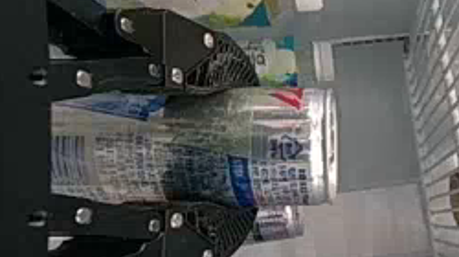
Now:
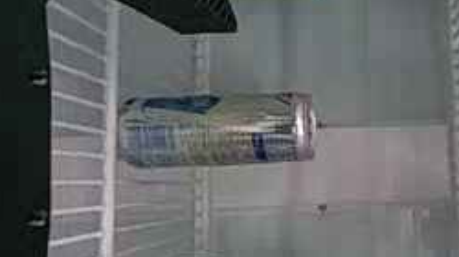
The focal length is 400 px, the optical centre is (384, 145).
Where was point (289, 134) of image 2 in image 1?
[280, 218]
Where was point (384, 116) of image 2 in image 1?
[362, 180]
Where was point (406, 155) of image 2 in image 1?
[384, 213]
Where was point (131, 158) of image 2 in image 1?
hidden
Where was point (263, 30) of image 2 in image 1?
hidden
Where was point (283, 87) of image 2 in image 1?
hidden
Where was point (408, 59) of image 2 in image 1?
[378, 128]
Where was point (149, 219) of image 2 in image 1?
out of view
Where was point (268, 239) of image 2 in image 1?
out of view
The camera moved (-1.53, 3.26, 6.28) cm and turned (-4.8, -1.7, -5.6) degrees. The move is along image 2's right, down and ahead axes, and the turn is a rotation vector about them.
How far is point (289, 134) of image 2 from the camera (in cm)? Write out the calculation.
Match in image 1: (280, 218)
Lens distortion: small
With the camera's turn undone = (280, 218) rotated by (4.8, 1.7, 5.6) degrees = (289, 174)
Shift in y = 174 - 134 = 40 px
Pixels from centre = 174 - 145 = 29 px
Depth = (focal length * move down - pixels from centre * move ahead) / shift = (400 * 3.26 - 29 * 6.28) / 40 = (1304 - 182.12) / 40 = 1121.88 / 40 = 28.0 cm
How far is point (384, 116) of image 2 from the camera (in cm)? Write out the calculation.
Match in image 1: (362, 180)
Lens distortion: small
With the camera's turn undone = (362, 180) rotated by (4.8, 1.7, 5.6) degrees = (372, 145)
Shift in y = 145 - 116 = 29 px
Pixels from centre = 145 - 145 = 0 px
Depth = (focal length * move down - pixels from centre * move ahead) / shift = (400 * 3.26 - 0 * 6.28) / 29 = (1304 - 0) / 29 = 1304 / 29 = 45.0 cm
